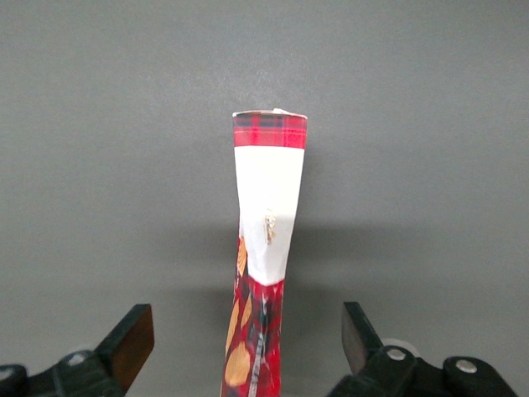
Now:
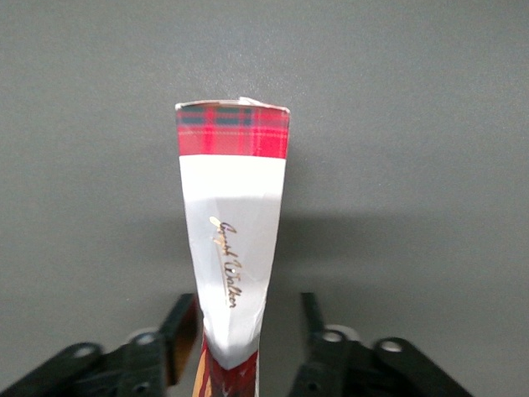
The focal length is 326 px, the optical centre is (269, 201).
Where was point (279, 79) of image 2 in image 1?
[296, 91]
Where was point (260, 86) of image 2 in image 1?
[281, 96]
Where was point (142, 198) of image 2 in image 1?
[188, 183]
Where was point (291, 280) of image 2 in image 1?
[304, 250]
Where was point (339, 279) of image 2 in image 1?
[342, 249]
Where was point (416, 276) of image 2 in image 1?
[404, 248]
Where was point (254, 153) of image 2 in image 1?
[284, 144]
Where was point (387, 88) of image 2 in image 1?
[381, 98]
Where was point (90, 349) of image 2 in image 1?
on the gripper
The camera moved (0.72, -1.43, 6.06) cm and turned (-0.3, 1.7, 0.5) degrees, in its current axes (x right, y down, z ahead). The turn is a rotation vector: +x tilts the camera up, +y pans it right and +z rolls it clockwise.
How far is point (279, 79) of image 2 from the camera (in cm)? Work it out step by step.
Same point in image 1: (296, 91)
Lens distortion: small
Without the rotation = (296, 91) rotated by (0.3, -1.7, -0.5) degrees = (285, 89)
Parallax in y = 89 - 79 = 10 px
Pixels from centre = 89 - 201 = -112 px
Depth = (focal length * move down - pixels from centre * move ahead) / parallax = (326 * (-1.43) - (-112) * 6.06) / 10 = (-466.18 - (-678.72)) / 10 = 212.54 / 10 = 21.3 cm
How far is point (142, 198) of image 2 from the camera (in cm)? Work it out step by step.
Same point in image 1: (188, 183)
Lens distortion: small
Without the rotation = (188, 183) rotated by (0.3, -1.7, -0.5) degrees = (177, 182)
Parallax in x = 177 - 142 = 35 px
Pixels from centre = 177 - 269 = -92 px
Depth = (focal length * move right - pixels from centre * move ahead) / parallax = (326 * 0.72 - (-92) * 6.06) / 35 = (234.72 - (-557.52)) / 35 = 792.24 / 35 = 22.6 cm
